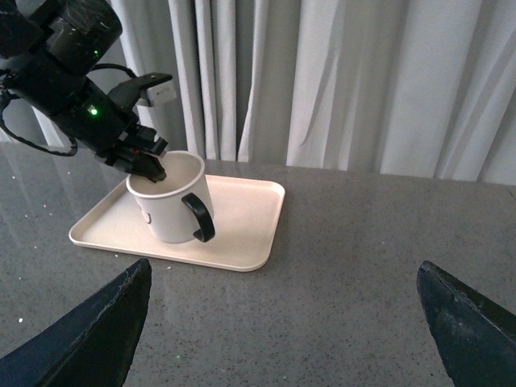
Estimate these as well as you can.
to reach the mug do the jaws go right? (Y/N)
N.
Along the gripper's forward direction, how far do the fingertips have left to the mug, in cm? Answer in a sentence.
For the fingertips to be even with the mug, the arm must advance 25.0 centimeters.
